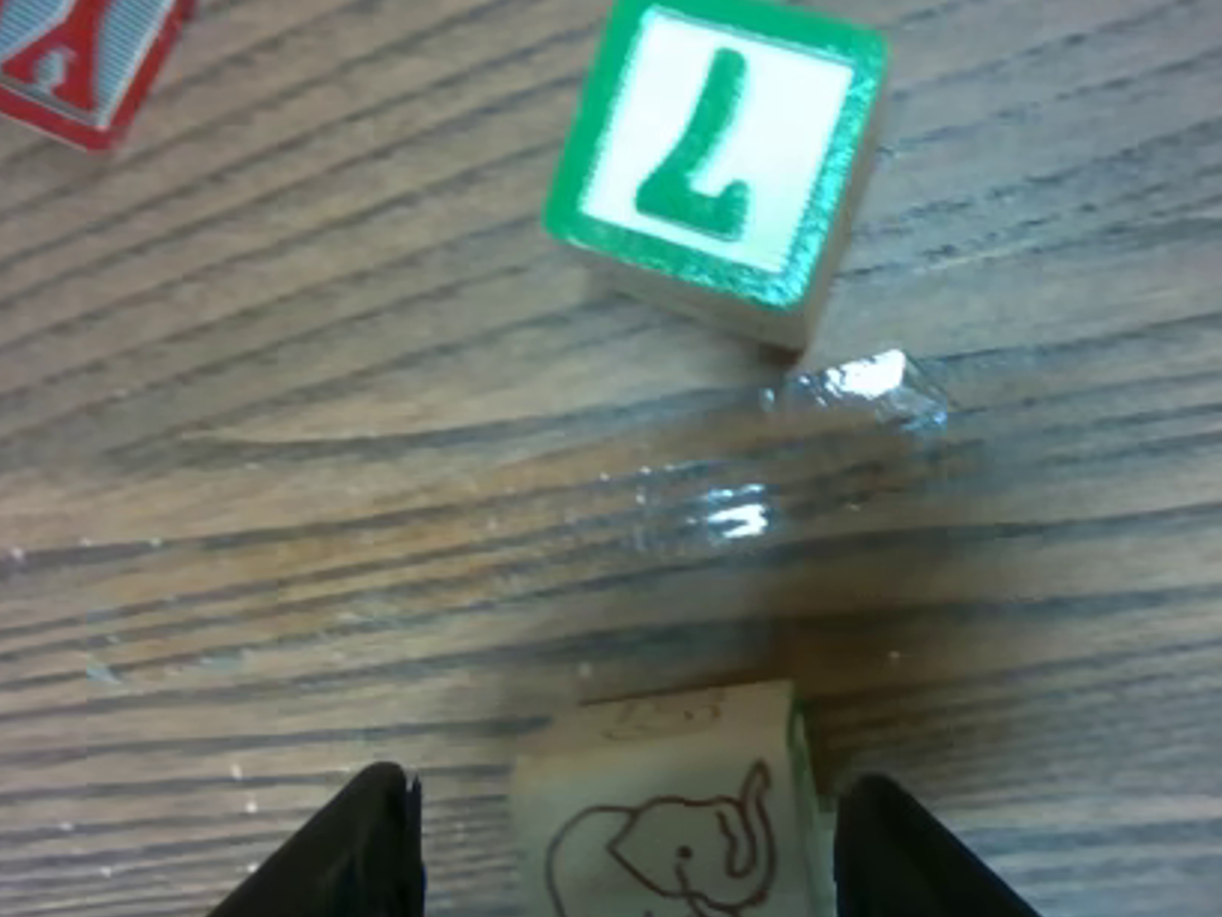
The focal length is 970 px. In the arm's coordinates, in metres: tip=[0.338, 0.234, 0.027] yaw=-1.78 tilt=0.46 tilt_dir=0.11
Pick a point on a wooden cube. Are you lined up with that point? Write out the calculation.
Wooden cube: pixel (715, 156)
Going straight down, the gripper lands at: (692, 730)
Error right in the picture ≈ 0.006 m
Error up in the picture ≈ 0.068 m
Picture right, in the arm's axes = (cos(yaw), sin(yaw)) = (cos(-1.78), sin(-1.78)) = (-0.208, -0.978)
Picture up, in the arm's axes = (-sin(yaw), cos(yaw)) = (0.978, -0.208)
Move = error right * picture right + error up * picture up = 0.006 * (-0.208, -0.978) + 0.068 * (0.978, -0.208) = (0.065, -0.020) m
New position = tip + move = (0.338, 0.234) + (0.065, -0.020) = (0.403, 0.214) m
Distance to move = sqrt(0.065^2 + (-0.020)^2) = 0.068 m
Lined up (within 0.02 m)? 0.068 >= 0.02, so no
